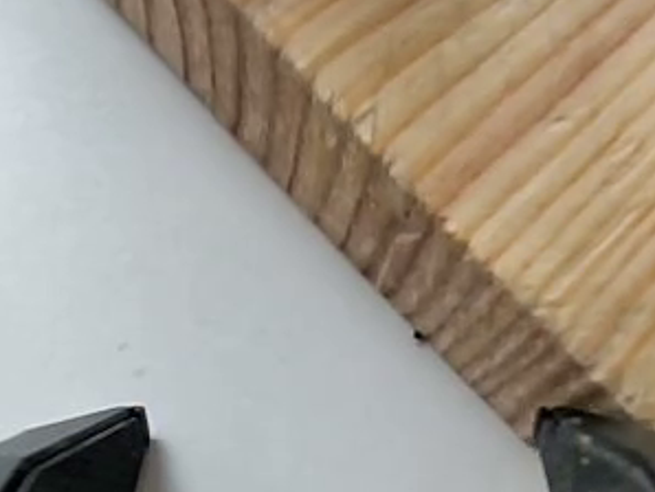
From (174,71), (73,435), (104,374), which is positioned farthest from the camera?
(174,71)

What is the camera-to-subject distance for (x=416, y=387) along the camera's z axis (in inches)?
4.17

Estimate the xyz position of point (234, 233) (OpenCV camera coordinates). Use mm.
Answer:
(-15, -2, 113)

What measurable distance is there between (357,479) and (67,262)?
0.183 feet

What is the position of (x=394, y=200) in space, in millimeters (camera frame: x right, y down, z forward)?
(10, -6, 98)

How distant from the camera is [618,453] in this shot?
7.1 cm

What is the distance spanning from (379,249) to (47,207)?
52 millimetres

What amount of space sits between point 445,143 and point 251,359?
4.3 cm

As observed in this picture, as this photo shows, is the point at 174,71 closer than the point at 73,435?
No

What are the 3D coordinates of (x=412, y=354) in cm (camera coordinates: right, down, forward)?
(1.4, 1.8, 10.9)

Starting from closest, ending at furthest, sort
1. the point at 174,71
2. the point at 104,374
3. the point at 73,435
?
the point at 73,435 → the point at 104,374 → the point at 174,71

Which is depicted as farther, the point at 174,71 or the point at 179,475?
the point at 174,71

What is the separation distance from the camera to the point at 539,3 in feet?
0.362

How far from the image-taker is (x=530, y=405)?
99 mm

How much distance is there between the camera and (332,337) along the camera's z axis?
0.108m

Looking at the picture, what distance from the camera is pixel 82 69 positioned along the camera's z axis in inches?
4.84

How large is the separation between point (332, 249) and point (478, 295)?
30mm

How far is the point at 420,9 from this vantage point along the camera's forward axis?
0.106 meters

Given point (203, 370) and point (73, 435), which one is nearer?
point (73, 435)

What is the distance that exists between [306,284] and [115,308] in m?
0.030

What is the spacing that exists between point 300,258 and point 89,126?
0.040 meters

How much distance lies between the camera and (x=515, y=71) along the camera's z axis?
0.104 metres

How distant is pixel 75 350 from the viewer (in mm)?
101
